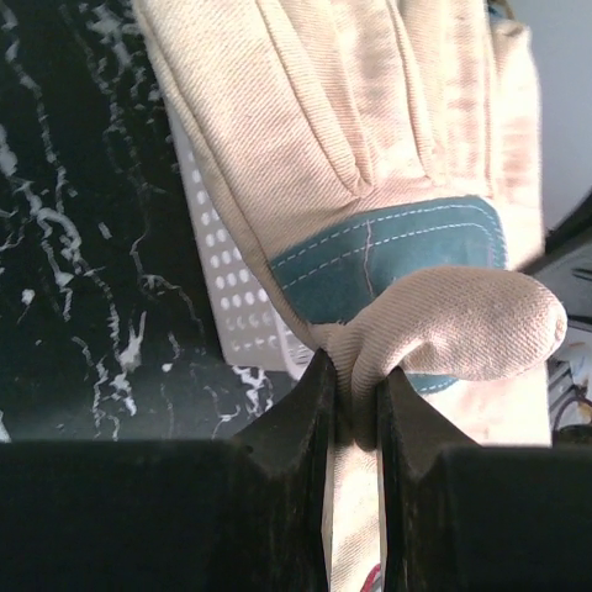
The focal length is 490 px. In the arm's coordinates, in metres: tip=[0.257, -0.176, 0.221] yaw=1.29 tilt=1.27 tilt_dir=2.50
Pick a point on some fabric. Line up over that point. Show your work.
Fabric: at (329, 114)
Spot straight below the gripper: (358, 360)
Error right in the picture: about -0.031 m
Error up in the picture: about 0.063 m
Picture right, in the arm's axes = (cos(yaw), sin(yaw)) = (cos(1.29), sin(1.29)) = (0.277, 0.961)
Picture up, in the arm's axes = (-sin(yaw), cos(yaw)) = (-0.961, 0.277)
Move = error right * picture right + error up * picture up = -0.031 * (0.277, 0.961) + 0.063 * (-0.961, 0.277) = (-0.069, -0.012) m
New position = tip + move = (0.257, -0.176) + (-0.069, -0.012) = (0.188, -0.188) m
Length of the move = sqrt((-0.069)^2 + (-0.012)^2) = 0.070 m
Already lined up (within 0.02 m)? 0.070 >= 0.02, so no
